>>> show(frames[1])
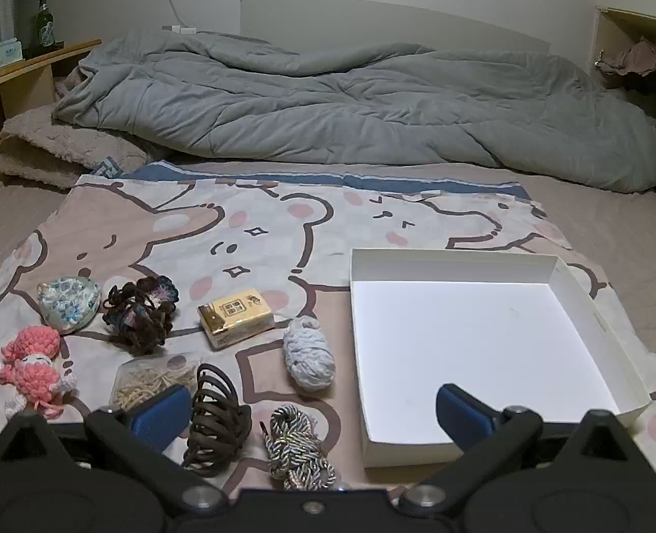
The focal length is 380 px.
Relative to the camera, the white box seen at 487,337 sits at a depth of 42.4 cm.
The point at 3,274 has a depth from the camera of 43.8 cm.
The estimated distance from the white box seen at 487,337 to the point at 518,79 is 102.4 cm.
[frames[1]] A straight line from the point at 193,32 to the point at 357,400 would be 121.5 cm long.
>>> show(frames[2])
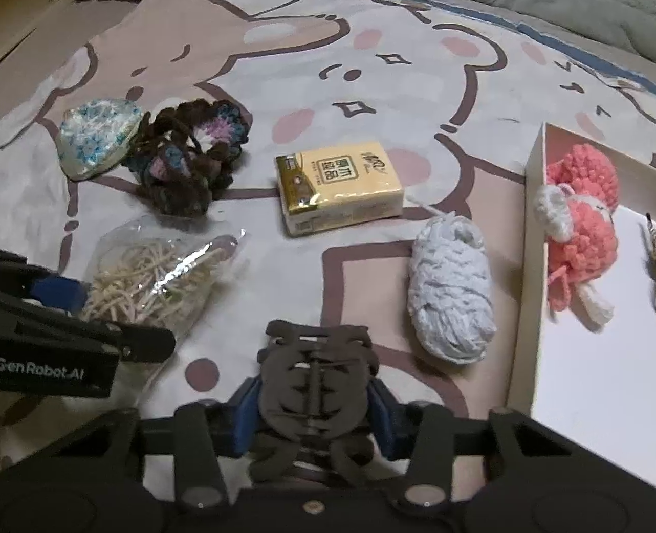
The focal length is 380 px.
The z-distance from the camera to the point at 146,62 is 38.5 cm.
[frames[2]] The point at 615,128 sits 31.4 cm from the camera.
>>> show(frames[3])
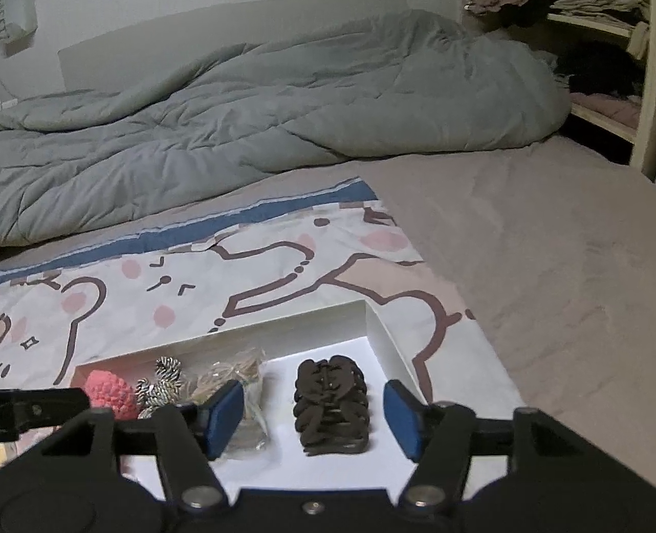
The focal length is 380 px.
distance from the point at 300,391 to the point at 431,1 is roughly 139.7 cm
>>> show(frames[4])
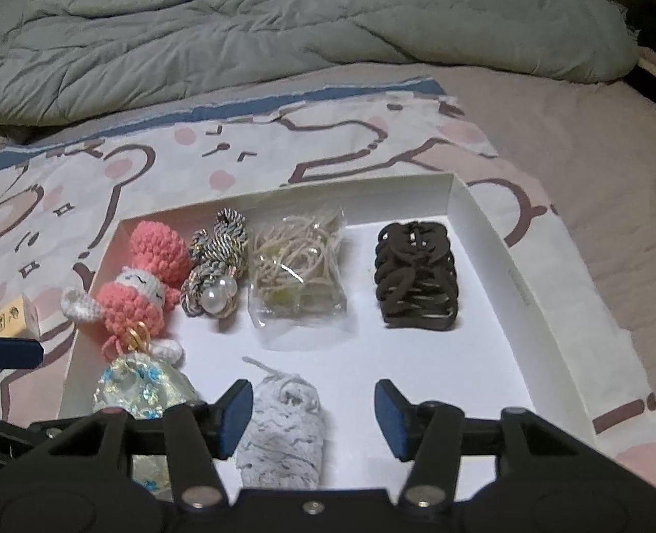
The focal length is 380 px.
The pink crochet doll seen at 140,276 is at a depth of 26.0 cm.
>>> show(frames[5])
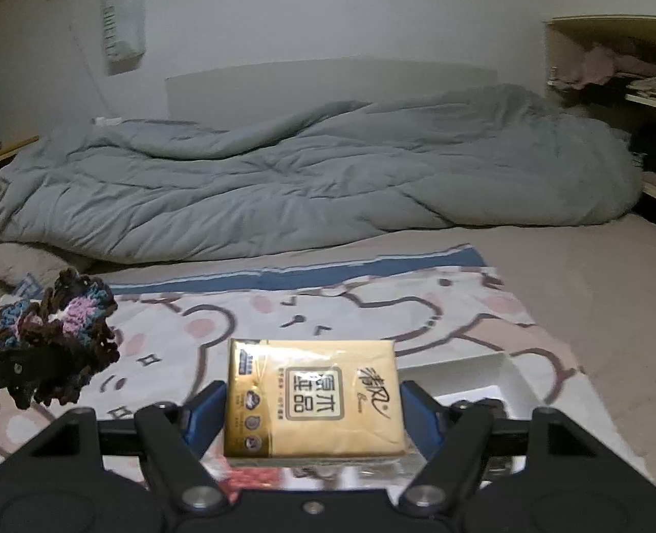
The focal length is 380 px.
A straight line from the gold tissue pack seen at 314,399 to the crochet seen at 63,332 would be 13.9 cm long.
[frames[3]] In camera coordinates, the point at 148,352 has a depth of 33.9 cm.
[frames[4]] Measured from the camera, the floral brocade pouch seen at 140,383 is 21.4 cm away.
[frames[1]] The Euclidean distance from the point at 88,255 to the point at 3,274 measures 15.6 cm.
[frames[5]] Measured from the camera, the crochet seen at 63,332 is 16.2 cm away.
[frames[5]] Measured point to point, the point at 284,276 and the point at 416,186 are 36.8 cm apart.
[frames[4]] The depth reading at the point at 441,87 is 59.0 cm.
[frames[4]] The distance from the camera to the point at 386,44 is 66.3 cm.
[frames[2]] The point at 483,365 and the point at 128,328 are 18.6 cm apart.
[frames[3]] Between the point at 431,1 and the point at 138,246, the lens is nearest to the point at 138,246.
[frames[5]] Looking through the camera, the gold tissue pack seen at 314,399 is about 12.9 cm away.
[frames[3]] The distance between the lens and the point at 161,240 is 59.5 cm.
